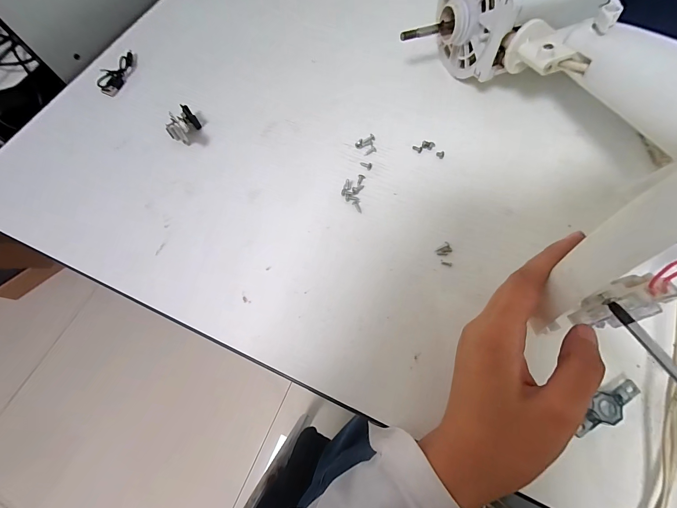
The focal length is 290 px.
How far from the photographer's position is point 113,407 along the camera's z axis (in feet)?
3.90

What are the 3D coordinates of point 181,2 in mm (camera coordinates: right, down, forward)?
(-242, -386, 447)

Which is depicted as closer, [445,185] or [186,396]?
[445,185]

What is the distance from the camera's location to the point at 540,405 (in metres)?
0.14

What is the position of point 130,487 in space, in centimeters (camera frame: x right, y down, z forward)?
(-90.4, 101.7, 126.4)

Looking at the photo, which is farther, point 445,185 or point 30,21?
point 30,21

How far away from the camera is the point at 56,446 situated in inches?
41.09

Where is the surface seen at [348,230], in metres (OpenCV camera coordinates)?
(0.009, -0.022, 0.272)

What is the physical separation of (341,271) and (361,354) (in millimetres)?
72

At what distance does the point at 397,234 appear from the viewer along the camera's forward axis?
27.1 cm

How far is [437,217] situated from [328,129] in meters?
0.15

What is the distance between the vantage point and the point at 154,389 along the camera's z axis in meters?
1.32

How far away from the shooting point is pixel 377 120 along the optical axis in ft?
1.06

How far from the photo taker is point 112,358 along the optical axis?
114.2cm

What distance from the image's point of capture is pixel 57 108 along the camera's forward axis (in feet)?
1.14

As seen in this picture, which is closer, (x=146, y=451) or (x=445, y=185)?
(x=445, y=185)

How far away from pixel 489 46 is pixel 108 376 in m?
1.52

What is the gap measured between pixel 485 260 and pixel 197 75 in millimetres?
424

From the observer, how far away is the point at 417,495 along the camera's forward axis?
0.16 metres

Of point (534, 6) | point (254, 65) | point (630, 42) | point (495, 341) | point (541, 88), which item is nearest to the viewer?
point (495, 341)

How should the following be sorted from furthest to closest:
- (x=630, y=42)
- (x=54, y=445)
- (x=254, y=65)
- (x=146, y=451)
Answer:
(x=146, y=451), (x=54, y=445), (x=254, y=65), (x=630, y=42)

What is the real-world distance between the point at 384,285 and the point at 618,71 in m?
0.24

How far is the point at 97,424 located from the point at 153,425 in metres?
0.23
